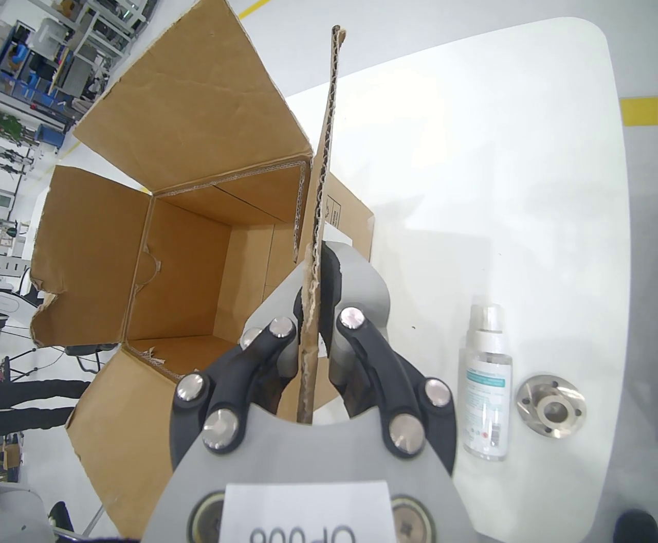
Operator: what depth is the point at 272,70 at
Robot: about 154.2 centimeters
Operator: what depth is the point at 435,345 at
Robot: about 28.1 centimeters
Operator: what depth is the point at 247,63 at
Robot: about 15.8 centimeters
Operator: what depth is the point at 366,353 at
Robot: about 7.6 centimeters
